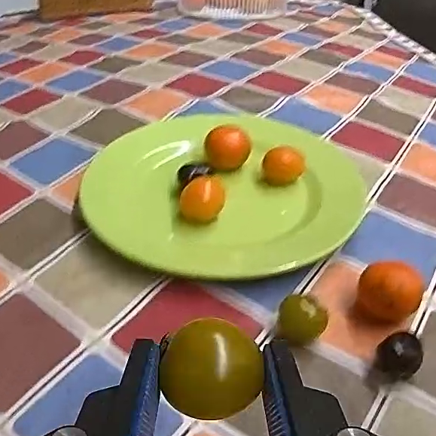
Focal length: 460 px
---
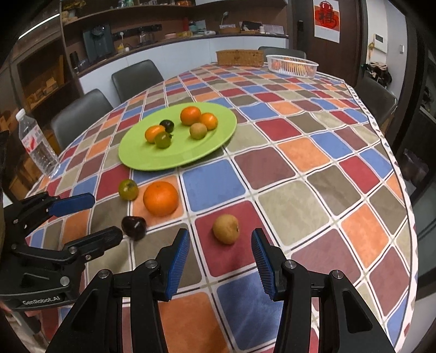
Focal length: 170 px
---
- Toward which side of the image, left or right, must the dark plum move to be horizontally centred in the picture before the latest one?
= left
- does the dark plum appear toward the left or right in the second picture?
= left
